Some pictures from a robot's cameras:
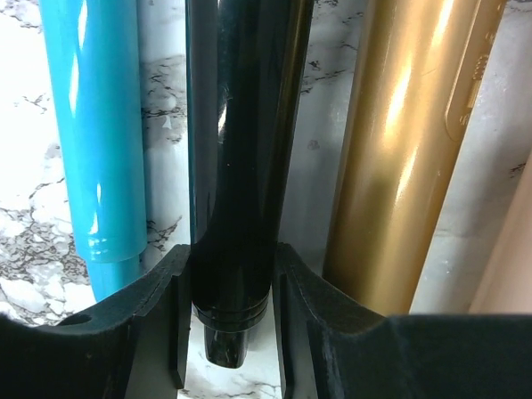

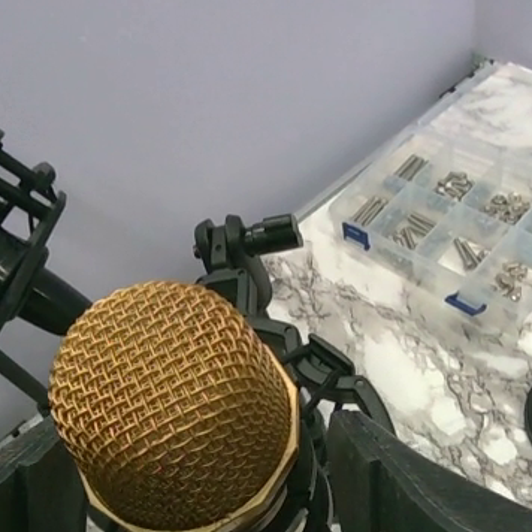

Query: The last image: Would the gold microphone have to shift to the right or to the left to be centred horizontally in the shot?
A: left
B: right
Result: B: right
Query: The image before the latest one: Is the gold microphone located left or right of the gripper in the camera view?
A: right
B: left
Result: A: right
